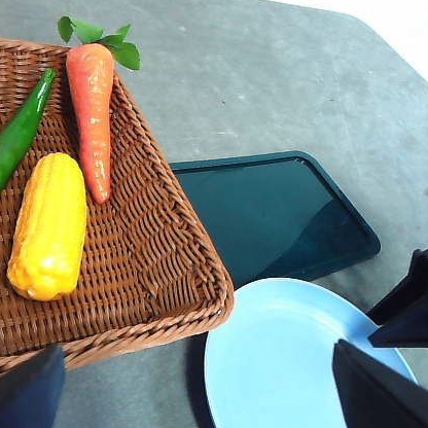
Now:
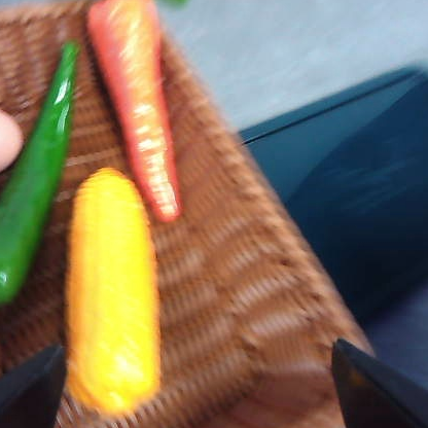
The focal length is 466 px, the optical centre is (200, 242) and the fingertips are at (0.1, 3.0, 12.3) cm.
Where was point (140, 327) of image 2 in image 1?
[71, 241]
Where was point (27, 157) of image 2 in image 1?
[2, 133]
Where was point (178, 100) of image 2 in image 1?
[121, 122]
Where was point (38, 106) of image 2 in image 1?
[15, 110]
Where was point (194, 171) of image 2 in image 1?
[124, 171]
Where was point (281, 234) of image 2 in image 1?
[181, 208]
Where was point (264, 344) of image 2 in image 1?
[159, 290]
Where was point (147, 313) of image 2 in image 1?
[77, 234]
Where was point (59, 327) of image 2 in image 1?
[2, 253]
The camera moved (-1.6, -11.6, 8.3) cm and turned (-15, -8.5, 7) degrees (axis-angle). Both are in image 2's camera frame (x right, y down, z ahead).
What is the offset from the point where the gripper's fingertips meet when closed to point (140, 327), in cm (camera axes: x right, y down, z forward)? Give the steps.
In image 1: (71, 241)
Lens distortion: small
Without the rotation = (71, 241) rotated by (15, 8.5, -7) degrees = (134, 130)
Disparity in y = 130 - 327 = -197 px
Pixels from centre = 130 - 242 = -112 px
Depth = (focal length × move down - pixels from centre × move ahead) / disparity = (466 × (-11.6) - (-112) × 8.3) / (-197) = (-5405.6 - (-929.6)) / (-197) = -4476 / (-197) = 22.7 cm
Right of the camera = (x - centre x) × depth / focal length = (140 - 200) × 22.7 / 466 = -2.9 cm
Down from the camera = (y - centre y) × depth / focal length = (327 - 242) × 22.7 / 466 = 4.1 cm
Offset = (right, down, depth) - fingertips = (-2.9, 4.1, 22.7) - (0.1, 3.0, 12.3) = (-3.0, 1.1, 10.4) cm
Between the fingers? no
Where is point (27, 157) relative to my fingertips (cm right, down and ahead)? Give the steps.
In image 1: (2, 133)
Lens distortion: small
Without the rotation = (2, 133) rotated by (15, 8.5, -7) degrees = (46, 26)
Disparity in y = 26 - 157 = -131 px
Pixels from centre = 26 - 242 = -216 px
Depth = (focal length × move down - pixels from centre × move ahead) / disparity = (466 × (-11.6) - (-216) × 8.3) / (-131) = (-5405.6 - (-1792.8)) / (-131) = -3612.8 / (-131) = 27.6 cm
Right of the camera = (x - centre x) × depth / focal length = (27 - 200) × 27.6 / 466 = -10.2 cm
Down from the camera = (y - centre y) × depth / focal length = (157 - 242) × 27.6 / 466 = -5.0 cm
Offset = (right, down, depth) - fingertips = (-10.2, -5.0, 27.6) - (0.1, 3.0, 12.3) = (-10.3, -8.0, 15.3) cm
Between the fingers? no
